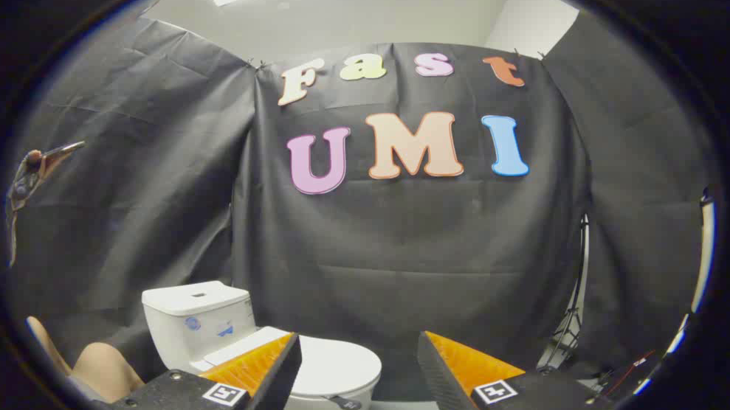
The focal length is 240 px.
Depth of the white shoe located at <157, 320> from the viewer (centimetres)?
Not in the image.
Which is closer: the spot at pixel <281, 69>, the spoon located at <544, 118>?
Spoon not found.
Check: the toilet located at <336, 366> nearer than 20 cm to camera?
Nope.
